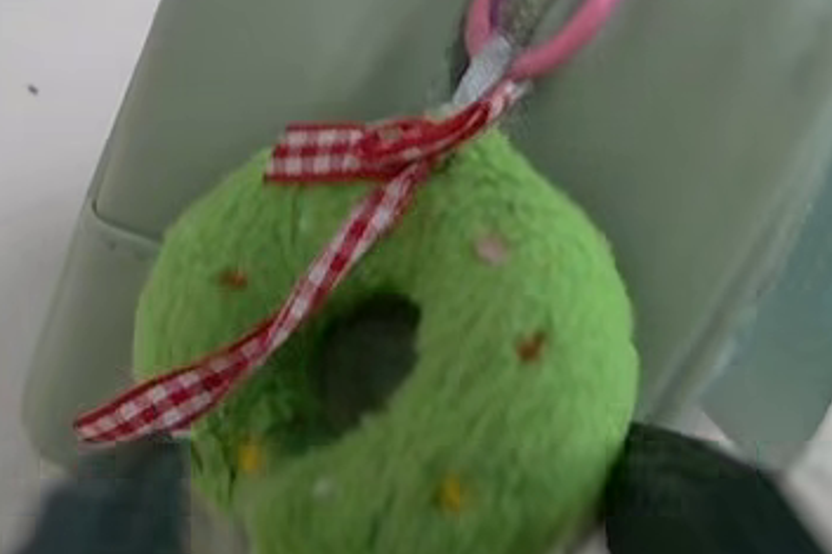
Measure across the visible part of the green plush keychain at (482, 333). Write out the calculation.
Real size: about 5.2 cm
Edges: (316, 126), (602, 483)
Size in the image = sqrt((602 - 316)^2 + (483 - 126)^2) = 457 px
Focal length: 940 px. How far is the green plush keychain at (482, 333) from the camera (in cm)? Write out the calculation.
Distance = focal length * real size / size in the image = 940 * 5.2 / 457 = 10.7 cm
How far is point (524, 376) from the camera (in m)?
0.094
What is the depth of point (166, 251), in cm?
11.9
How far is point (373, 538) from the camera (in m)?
0.095
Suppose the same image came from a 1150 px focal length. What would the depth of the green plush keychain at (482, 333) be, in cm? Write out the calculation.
Distance = focal length * real size / size in the image = 1150 * 5.2 / 457 = 13.1 cm
